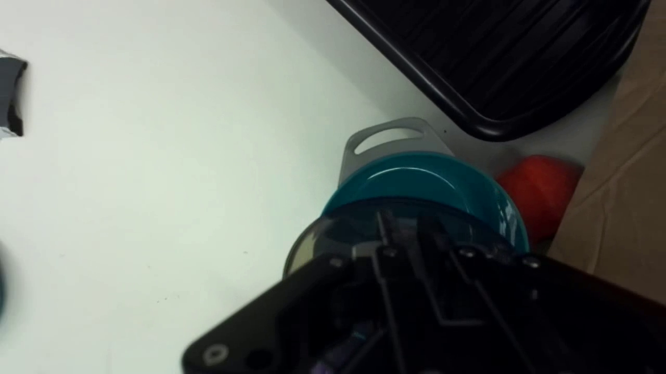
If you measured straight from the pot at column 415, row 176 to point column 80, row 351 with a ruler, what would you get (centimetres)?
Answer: 32.6
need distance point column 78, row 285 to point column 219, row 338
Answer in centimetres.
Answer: 30.4
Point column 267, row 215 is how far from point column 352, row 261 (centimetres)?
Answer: 18.3
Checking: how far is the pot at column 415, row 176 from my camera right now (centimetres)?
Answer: 20.3
